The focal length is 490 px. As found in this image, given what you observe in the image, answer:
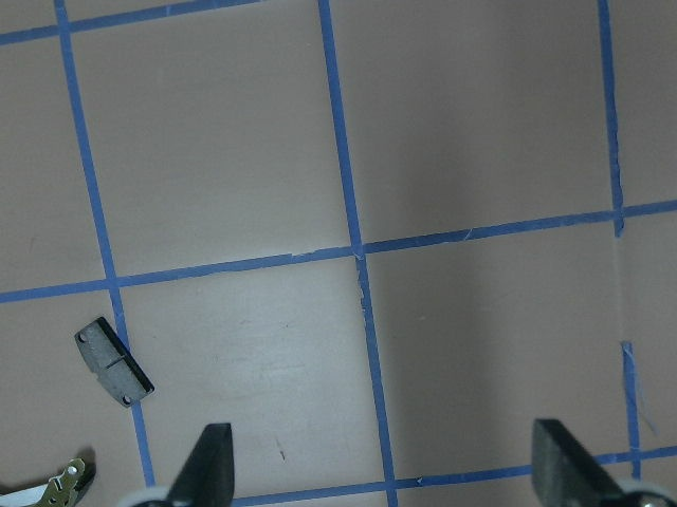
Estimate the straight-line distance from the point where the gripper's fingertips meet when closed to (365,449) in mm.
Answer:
356

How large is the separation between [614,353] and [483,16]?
13.30 inches

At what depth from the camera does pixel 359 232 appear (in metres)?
0.46

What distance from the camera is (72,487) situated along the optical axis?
474mm

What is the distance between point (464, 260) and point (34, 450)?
474 mm

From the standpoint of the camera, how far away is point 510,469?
0.49 m

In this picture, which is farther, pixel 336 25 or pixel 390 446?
pixel 390 446

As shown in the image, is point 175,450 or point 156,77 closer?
point 156,77

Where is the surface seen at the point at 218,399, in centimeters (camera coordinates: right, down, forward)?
(-12.2, 14.4, 48.7)

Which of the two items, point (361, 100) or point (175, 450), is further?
point (175, 450)

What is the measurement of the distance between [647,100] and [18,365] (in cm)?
65.2

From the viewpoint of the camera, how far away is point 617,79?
441 millimetres

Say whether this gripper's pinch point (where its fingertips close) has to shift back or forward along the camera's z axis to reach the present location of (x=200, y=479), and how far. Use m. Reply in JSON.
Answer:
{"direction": "back", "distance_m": 0.046}

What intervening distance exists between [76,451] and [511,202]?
497 millimetres

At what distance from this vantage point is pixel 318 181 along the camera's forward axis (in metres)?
0.46

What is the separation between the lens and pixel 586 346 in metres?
0.47

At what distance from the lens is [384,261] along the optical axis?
1.530 feet

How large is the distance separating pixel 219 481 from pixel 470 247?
0.37 meters

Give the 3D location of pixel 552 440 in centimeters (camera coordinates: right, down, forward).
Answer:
(5.6, 5.0, 13.1)

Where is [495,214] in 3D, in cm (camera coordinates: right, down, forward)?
(14.4, -3.8, 45.8)

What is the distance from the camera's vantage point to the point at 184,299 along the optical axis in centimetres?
47.6

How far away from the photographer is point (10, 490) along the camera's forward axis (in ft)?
1.66

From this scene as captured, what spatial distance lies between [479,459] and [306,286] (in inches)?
9.60

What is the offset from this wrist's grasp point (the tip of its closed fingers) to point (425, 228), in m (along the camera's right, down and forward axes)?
(0.067, -0.083, 0.301)

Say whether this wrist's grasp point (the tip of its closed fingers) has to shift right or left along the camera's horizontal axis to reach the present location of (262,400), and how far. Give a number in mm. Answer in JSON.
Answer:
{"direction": "left", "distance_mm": 90}
